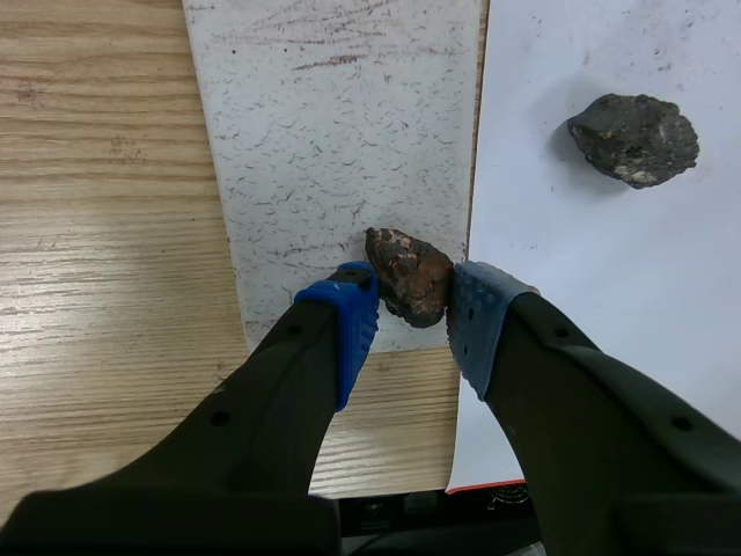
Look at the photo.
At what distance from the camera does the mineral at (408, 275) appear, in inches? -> 4.9 in
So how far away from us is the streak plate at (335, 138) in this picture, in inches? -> 4.1 in
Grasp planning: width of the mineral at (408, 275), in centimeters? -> 2.1 cm
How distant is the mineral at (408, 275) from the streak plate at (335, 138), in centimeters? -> 4.2 cm
